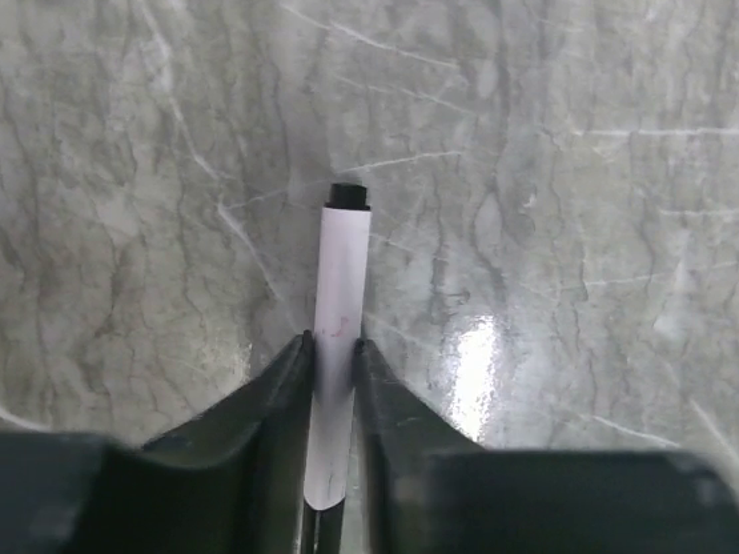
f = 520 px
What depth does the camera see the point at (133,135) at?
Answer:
~14.1 centimetres
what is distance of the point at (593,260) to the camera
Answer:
~15.4 centimetres
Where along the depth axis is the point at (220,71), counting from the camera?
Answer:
~14.0 centimetres
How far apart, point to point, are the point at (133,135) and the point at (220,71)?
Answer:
~2.9 centimetres
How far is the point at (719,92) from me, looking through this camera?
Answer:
~14.9 centimetres
